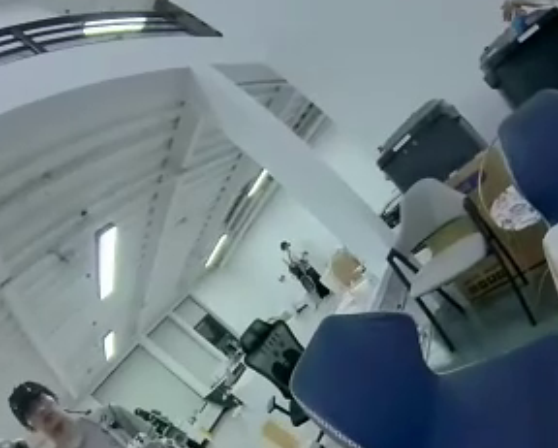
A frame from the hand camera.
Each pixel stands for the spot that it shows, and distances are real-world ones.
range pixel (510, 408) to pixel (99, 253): 2.86 meters.
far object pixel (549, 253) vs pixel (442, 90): Pixel (442, 90).
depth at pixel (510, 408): 0.43 meters.
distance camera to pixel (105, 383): 3.83 meters.
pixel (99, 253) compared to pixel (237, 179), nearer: Pixel (99, 253).
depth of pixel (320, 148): 5.22 meters.
